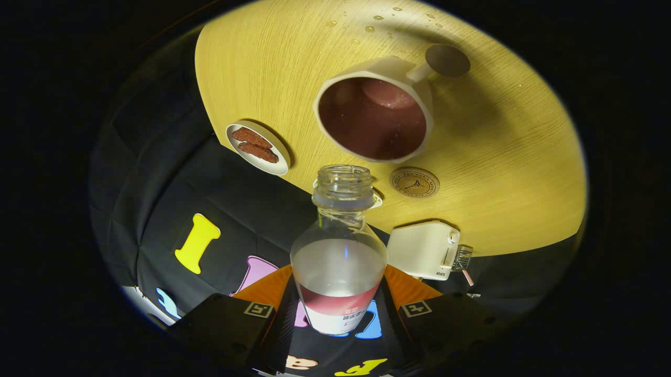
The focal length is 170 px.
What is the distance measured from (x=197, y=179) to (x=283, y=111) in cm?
65.7

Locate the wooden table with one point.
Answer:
(513,173)

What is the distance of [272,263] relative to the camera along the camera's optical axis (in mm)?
563

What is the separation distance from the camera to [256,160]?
0.450 metres

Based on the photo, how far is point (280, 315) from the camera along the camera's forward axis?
6.4 centimetres

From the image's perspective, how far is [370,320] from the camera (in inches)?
22.12

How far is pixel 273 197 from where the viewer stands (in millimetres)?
643

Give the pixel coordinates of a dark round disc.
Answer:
(447, 60)

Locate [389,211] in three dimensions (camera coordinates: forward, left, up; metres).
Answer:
(0.459, -0.135, -0.050)

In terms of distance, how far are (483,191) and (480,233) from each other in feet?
0.793

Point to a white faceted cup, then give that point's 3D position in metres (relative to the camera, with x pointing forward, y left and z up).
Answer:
[375, 112], at (0.156, -0.036, 0.098)

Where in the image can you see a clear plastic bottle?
(339,246)

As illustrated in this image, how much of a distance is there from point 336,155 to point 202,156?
29.39 inches

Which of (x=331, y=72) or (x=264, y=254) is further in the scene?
(x=264, y=254)

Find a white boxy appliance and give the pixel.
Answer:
(427, 250)

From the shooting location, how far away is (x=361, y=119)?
0.148 meters

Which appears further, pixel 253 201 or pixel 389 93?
pixel 253 201

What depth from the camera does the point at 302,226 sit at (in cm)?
63.2

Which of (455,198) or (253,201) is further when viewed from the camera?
(253,201)

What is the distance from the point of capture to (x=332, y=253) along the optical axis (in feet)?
0.293

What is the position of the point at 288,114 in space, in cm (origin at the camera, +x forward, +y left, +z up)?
(26.2, 9.2, 16.4)

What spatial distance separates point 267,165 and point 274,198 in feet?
0.741

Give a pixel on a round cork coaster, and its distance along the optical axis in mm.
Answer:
(414, 182), 286 mm
